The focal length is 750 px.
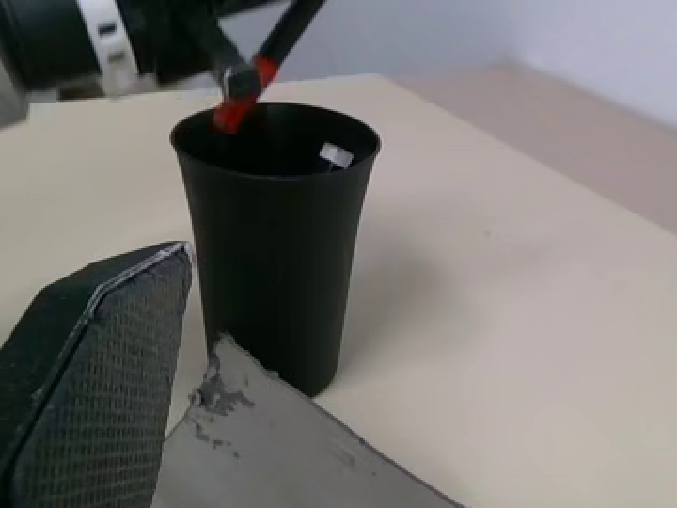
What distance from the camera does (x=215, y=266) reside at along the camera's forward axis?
0.967ft

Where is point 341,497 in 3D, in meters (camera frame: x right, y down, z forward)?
(0.001, 0.083, 0.257)

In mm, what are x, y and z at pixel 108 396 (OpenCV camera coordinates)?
(-22, 14, 75)

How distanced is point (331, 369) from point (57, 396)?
273 millimetres

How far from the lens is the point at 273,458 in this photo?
279mm

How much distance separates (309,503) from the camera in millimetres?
266

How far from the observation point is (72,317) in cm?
7.3

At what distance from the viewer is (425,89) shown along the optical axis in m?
0.759

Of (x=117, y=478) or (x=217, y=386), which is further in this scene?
(x=217, y=386)

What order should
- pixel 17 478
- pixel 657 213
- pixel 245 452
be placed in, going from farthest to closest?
1. pixel 657 213
2. pixel 245 452
3. pixel 17 478

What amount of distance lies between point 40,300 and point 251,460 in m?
0.220

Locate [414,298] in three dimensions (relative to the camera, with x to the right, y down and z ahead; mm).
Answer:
(42, 23, 406)

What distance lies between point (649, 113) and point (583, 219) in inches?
11.49

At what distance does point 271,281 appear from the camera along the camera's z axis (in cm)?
28.9

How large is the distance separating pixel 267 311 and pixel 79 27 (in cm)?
12.7

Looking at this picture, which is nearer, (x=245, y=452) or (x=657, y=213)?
(x=245, y=452)

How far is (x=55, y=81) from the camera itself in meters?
0.236

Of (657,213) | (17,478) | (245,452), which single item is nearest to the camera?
(17,478)

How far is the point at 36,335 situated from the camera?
0.071 metres

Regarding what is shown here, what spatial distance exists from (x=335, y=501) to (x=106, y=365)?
20.0 centimetres

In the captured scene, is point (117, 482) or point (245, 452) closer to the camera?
point (117, 482)

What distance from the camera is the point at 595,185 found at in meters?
0.573

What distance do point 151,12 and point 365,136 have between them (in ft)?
0.361
